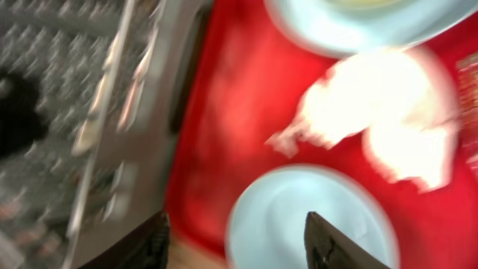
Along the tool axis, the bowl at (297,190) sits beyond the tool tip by 0.108 m.
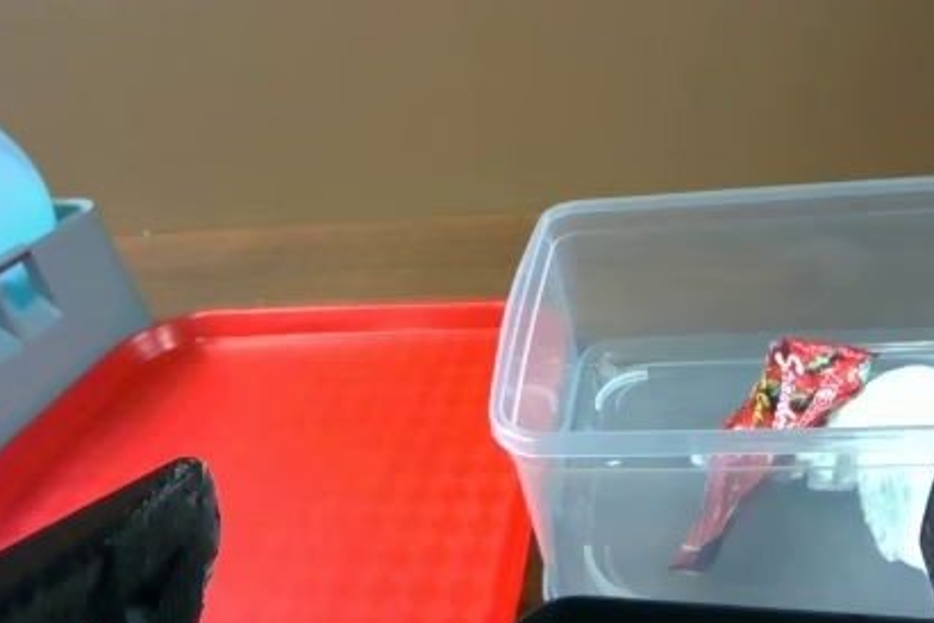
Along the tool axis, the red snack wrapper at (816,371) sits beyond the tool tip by 0.212 m.
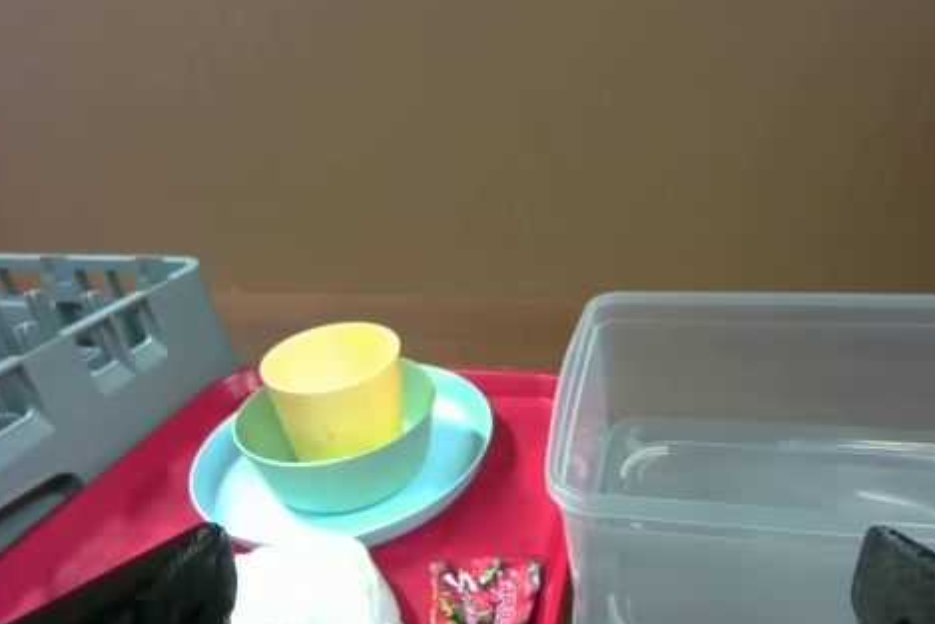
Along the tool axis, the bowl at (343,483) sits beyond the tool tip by 0.201 m.
